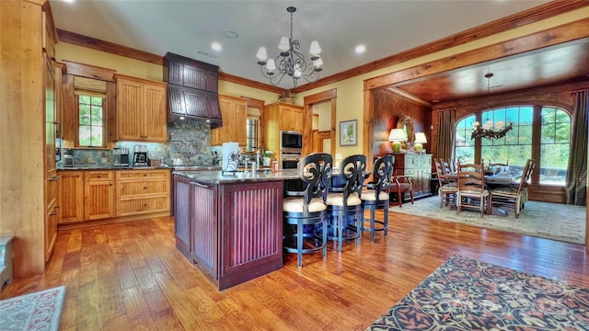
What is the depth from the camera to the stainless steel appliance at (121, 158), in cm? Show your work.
Edges: (121, 147), (121, 166)
Physical size across the line of sight ≈ 33.5 cm
Size in the image = 166 - 147 = 19 px
Focal length ≈ 240 px
Depth = focal length · physical size / size in the image = 240 · 33.5 / 19 = 423.2 cm
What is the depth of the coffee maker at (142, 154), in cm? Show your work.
Edges: (141, 144), (141, 166)
Physical size across the line of sight ≈ 39.2 cm
Size in the image = 166 - 144 = 22 px
Depth = focal length · physical size / size in the image = 240 · 39.2 / 22 = 427.6 cm
